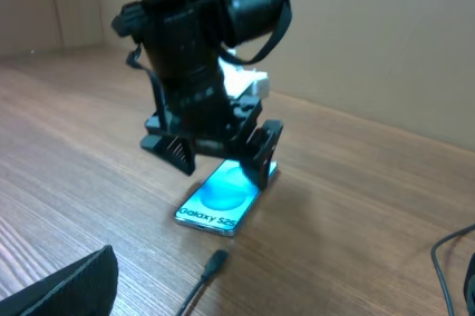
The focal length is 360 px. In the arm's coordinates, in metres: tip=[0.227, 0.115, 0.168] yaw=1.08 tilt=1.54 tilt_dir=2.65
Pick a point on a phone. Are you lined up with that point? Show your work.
Phone: at (212, 211)
Going straight down, the gripper lands: below the picture
Gap right in the picture ≈ -0.069 m
Gap up in the picture ≈ 0.231 m
Picture right, in the arm's axes = (cos(yaw), sin(yaw)) = (cos(1.08), sin(1.08)) = (0.471, 0.882)
Picture up, in the arm's axes = (-sin(yaw), cos(yaw)) = (-0.882, 0.471)
Move = gap right · picture right + gap up · picture up = -0.069 · (0.471, 0.882) + 0.231 · (-0.882, 0.471) = (-0.236, 0.048) m
Target = tip + move = (0.227, 0.115) + (-0.236, 0.048) = (-0.009, 0.163) m
Length of the move = √((-0.236)² + 0.048²) = 0.241 m
Lined up (within 0.02 m)? 0.241 ≥ 0.02, so no
